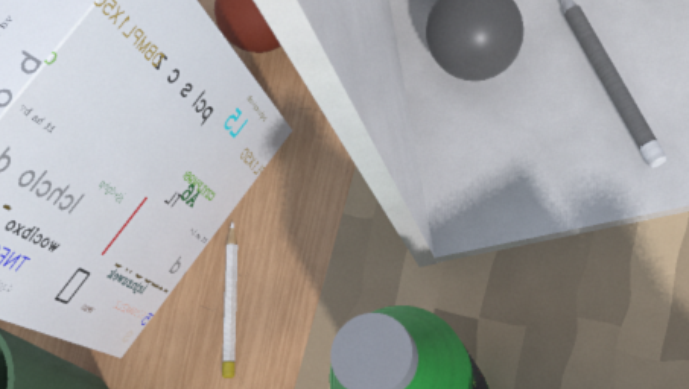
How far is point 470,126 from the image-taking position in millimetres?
505

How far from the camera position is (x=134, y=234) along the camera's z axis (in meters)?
0.47

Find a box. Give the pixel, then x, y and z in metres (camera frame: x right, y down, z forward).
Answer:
[50, 137], at (-0.123, -0.024, 0.383)

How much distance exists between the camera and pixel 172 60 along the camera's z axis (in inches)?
16.52

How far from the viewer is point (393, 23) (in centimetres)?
53.9

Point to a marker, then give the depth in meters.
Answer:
(612,82), 0.482 meters

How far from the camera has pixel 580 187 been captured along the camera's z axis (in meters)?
0.48

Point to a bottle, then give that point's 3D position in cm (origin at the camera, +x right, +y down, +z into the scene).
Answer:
(409, 383), at (2.5, 7.1, 31.9)

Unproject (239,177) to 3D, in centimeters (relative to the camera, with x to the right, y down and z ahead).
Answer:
(-6.2, -1.0, 52.3)

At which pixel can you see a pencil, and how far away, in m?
(230, 306), 0.509 m

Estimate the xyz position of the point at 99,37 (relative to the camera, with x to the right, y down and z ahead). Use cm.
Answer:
(-10.1, -6.5, 37.5)

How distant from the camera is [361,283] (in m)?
0.50

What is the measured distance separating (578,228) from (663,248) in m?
0.05

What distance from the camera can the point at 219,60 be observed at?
0.45 meters

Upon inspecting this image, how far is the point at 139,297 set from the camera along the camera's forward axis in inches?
19.77
